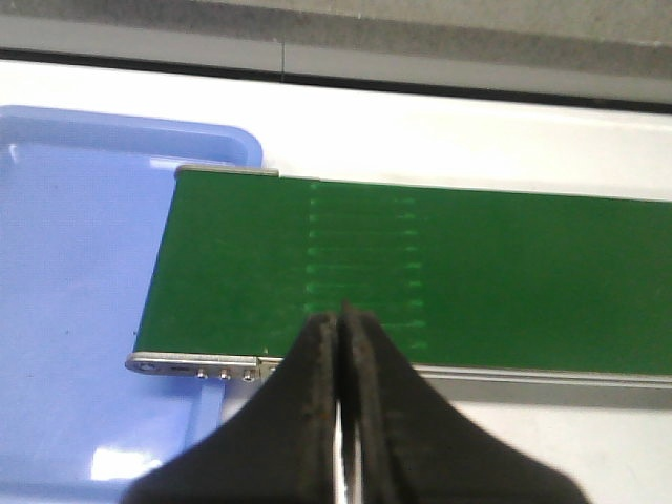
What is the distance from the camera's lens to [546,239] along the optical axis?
39.5cm

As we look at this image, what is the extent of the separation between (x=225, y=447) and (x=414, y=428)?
25 millimetres

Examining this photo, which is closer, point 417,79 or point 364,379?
point 364,379

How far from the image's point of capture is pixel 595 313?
36.1 cm

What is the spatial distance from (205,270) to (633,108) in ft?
1.741

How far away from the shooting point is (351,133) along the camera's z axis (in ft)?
1.751

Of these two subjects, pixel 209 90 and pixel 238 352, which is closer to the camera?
pixel 238 352

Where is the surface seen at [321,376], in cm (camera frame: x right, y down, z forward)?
(-0.3, 2.6, 8.9)

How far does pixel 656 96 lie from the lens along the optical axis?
589mm

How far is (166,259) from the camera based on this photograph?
356mm

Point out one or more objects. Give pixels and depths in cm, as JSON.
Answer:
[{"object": "blue tray", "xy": [72, 314], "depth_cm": 39.1}]

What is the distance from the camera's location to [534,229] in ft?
1.311

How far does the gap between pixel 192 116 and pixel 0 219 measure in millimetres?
195

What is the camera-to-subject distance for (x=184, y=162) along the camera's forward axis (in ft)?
1.589

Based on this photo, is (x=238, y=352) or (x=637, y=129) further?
(x=637, y=129)

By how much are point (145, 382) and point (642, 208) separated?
0.406 meters

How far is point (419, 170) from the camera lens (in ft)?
1.680

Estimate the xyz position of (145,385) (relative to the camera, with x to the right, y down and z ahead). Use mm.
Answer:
(-135, 111, 366)
